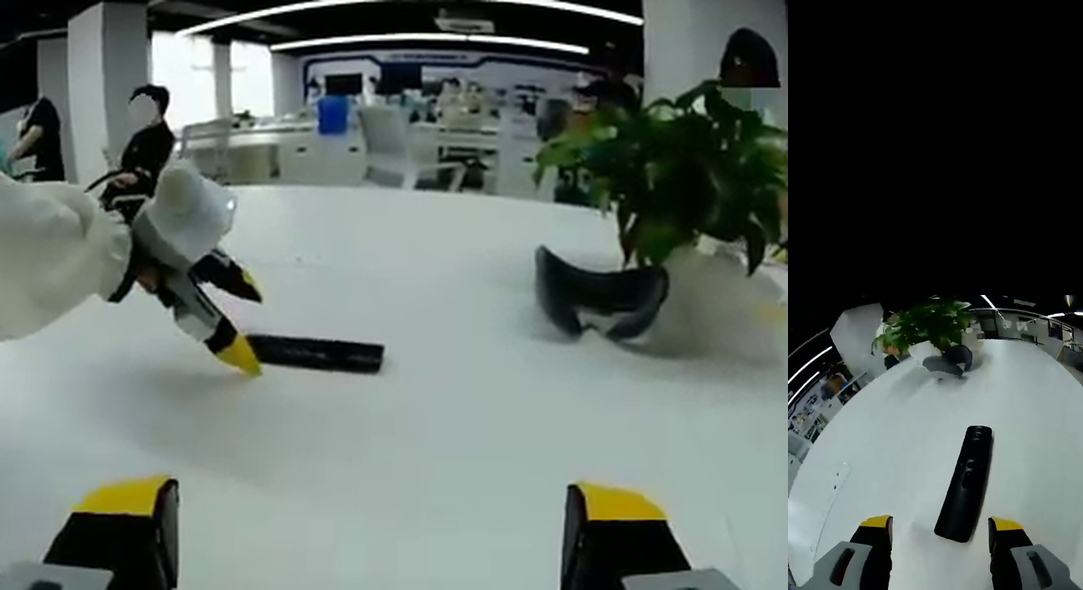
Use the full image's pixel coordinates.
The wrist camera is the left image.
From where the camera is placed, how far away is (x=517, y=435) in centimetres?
31.8

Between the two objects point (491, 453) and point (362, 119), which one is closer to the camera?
point (491, 453)

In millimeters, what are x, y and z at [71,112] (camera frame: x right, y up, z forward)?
(-3131, 1800, 2790)

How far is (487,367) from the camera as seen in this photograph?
403 millimetres

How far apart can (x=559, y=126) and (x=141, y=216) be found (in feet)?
10.594

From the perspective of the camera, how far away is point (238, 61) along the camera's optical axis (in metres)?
4.253

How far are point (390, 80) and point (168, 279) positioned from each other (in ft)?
16.134

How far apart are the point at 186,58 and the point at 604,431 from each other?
17.410 feet

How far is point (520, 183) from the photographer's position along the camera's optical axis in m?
2.575

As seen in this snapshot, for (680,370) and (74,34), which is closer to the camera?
(680,370)

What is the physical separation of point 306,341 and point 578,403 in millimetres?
279

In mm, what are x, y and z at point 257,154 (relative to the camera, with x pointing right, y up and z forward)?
(-988, 1028, 2762)

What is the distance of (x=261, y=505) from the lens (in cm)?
24.9

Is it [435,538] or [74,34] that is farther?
[74,34]

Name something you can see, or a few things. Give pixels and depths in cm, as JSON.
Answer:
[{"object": "potted plant", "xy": [680, 177], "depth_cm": 36.0}]

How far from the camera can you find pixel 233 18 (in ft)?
12.244

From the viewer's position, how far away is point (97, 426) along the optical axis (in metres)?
0.290

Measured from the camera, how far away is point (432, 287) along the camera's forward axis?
22.33 inches
